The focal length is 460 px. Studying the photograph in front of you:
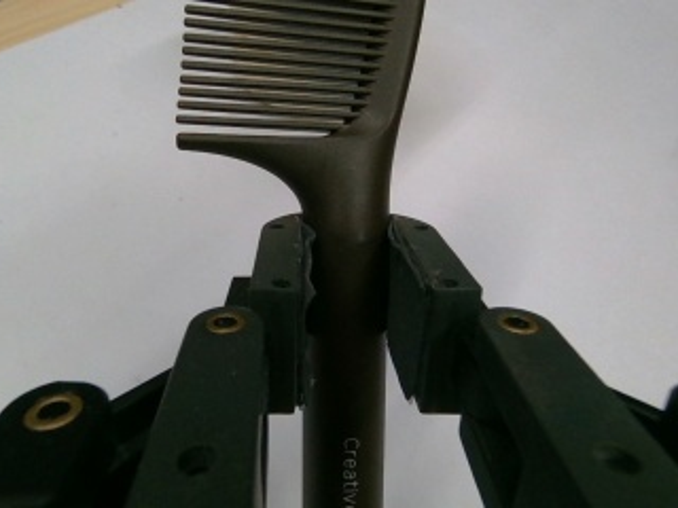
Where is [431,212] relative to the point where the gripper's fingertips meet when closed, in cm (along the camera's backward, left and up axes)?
(-12.1, -4.2, 2.3)

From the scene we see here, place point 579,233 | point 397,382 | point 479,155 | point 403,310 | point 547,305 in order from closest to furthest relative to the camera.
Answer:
point 403,310, point 397,382, point 547,305, point 579,233, point 479,155

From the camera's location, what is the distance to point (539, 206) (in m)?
0.246

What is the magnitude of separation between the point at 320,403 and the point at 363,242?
0.036m

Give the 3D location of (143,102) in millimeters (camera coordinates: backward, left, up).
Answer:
(-255, 112, 86)

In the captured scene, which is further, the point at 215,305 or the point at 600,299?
the point at 600,299

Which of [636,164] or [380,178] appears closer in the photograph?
[380,178]

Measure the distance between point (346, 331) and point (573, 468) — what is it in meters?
0.055

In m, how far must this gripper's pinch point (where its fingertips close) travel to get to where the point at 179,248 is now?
0.117

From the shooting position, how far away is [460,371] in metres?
0.081

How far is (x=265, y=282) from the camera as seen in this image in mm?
79

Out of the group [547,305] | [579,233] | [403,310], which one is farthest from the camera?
[579,233]

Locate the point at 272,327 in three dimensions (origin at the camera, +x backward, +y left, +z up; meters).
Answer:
(-0.078, 0.011, -0.012)

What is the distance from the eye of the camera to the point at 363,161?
0.100m

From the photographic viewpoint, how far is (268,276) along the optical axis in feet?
0.266

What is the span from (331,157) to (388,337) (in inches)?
1.61

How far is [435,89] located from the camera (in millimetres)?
297

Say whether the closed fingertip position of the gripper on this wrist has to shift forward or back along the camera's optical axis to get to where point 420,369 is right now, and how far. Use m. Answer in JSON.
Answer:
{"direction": "back", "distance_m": 0.030}

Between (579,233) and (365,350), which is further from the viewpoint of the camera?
(579,233)

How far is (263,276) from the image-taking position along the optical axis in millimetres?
81

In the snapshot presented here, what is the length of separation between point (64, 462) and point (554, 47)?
15.55 inches

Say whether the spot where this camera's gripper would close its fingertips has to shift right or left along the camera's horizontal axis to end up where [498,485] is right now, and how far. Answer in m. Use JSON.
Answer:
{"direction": "right", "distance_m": 0.019}

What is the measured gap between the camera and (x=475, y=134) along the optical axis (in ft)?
0.903

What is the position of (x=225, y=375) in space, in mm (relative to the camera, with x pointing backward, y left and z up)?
(-61, 15, -16)

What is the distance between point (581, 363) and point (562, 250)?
0.182 m

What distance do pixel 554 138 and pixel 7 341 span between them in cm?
29.8

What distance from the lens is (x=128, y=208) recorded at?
210mm
